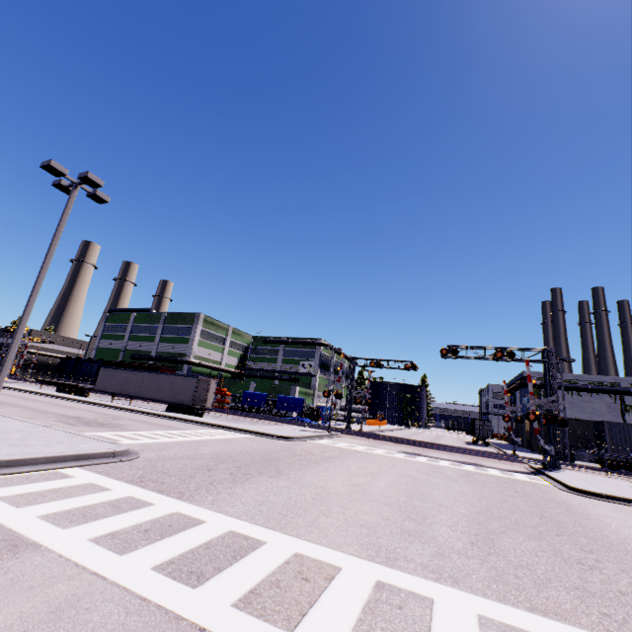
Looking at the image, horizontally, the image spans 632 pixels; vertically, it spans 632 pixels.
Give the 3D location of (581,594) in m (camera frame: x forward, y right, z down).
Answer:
(5.29, 4.44, 4.67)

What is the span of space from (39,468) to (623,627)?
1195cm

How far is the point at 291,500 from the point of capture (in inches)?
330

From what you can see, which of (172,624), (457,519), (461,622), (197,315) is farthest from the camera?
(197,315)

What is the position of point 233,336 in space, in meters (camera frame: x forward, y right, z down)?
(62.22, -16.24, 3.99)

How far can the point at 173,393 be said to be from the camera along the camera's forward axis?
30.8 m

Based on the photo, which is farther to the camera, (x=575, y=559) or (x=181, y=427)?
(x=181, y=427)

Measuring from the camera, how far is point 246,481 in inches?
380

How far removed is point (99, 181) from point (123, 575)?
14102 mm

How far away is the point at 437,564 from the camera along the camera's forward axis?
5730 mm

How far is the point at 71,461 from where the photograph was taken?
9.04 metres

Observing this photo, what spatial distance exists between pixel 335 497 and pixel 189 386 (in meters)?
24.6

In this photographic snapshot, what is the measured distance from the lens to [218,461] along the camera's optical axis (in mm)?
11953

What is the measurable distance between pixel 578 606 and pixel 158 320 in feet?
203

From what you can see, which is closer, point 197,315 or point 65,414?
point 65,414

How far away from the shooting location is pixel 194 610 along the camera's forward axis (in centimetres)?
369

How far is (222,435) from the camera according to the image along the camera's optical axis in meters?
19.4

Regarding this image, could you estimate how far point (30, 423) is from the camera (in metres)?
13.4

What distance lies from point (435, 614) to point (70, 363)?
67.7 metres

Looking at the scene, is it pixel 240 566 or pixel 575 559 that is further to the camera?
pixel 575 559

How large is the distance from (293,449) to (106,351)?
57834 mm

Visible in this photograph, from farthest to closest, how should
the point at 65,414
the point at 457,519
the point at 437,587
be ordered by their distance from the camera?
the point at 65,414
the point at 457,519
the point at 437,587

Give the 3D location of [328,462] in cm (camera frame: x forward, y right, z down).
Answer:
(1488, 58, 691)
